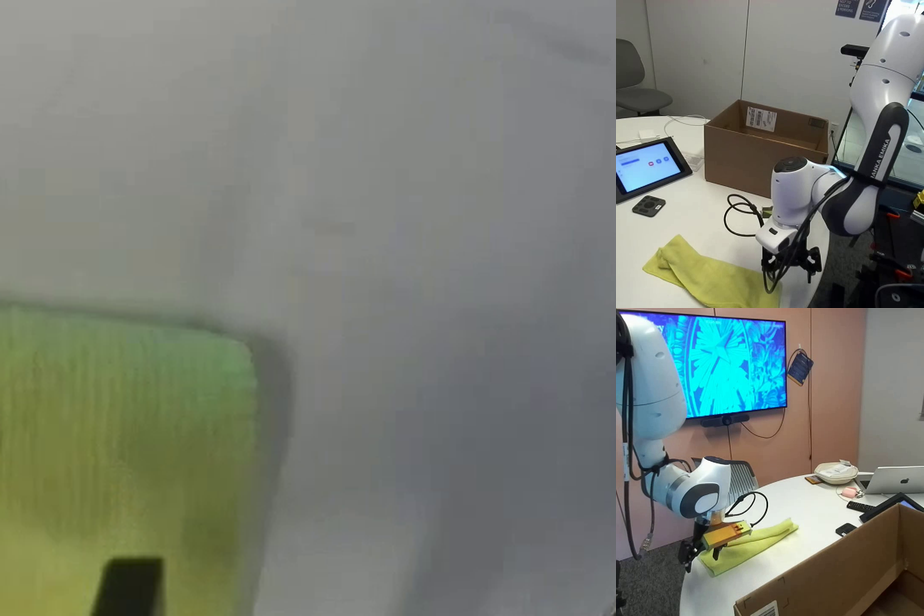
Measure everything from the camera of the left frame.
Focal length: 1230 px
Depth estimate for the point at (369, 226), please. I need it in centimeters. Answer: 19
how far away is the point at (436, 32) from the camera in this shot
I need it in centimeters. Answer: 18
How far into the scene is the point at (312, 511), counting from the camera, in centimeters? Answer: 20
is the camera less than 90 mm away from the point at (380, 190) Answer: No
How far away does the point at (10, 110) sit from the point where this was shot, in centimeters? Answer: 17
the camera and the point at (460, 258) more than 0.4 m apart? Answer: No
